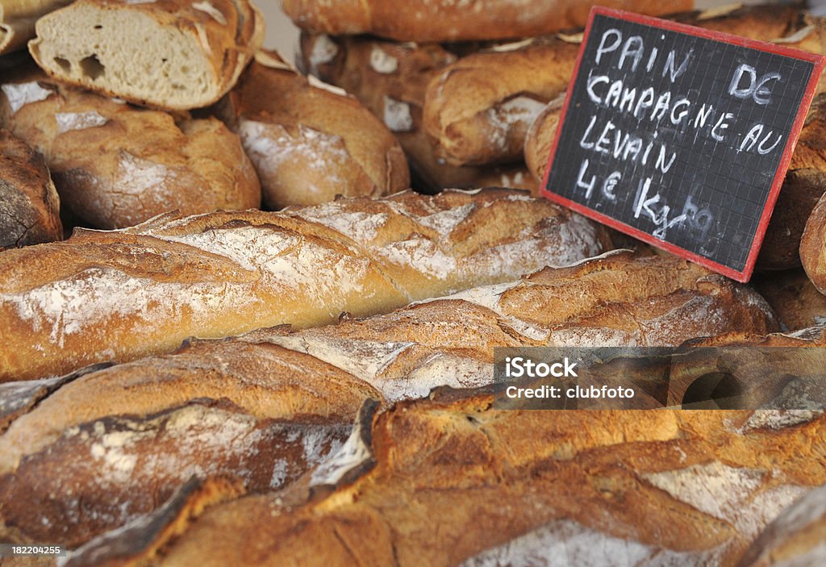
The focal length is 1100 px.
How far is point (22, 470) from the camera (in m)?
0.585
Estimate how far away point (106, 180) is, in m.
0.799
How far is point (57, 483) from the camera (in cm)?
58.4
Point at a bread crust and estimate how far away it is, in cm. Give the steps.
Position in the image: (309, 139)
Endpoints: (230, 93), (402, 189)
Size in the image = √((402 - 230)² + (189 - 93)²) = 197 px
Actual size ≈ 16.0 cm
Depth = focal length × actual size / size in the image = 1100 × 16.0 / 197 = 89.3 cm
